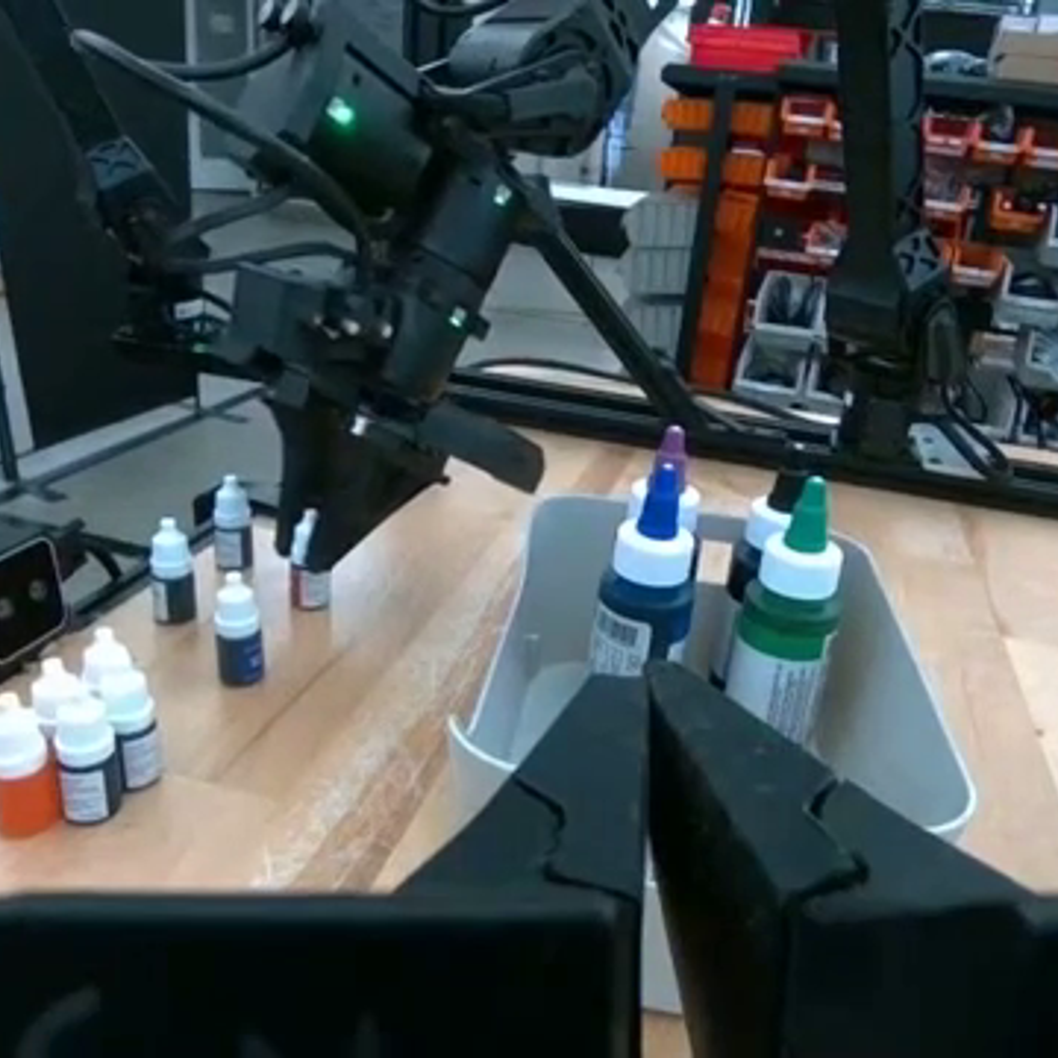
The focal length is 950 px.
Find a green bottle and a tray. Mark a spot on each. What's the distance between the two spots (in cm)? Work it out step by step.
Green bottle: at (789, 615), depth: about 33.1 cm
Tray: at (886, 745), depth: about 30.4 cm
Gap across the image: about 4.6 cm
Depth gap = 33.1 - 30.4 = 2.7 cm
Total distance = sqrt(gap across the image^2 + depth gap^2) = sqrt(4.6^2 + 2.7^2) = 5.3 cm
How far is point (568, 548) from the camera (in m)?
0.399
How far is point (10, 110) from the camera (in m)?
2.322
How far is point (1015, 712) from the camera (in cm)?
43.3
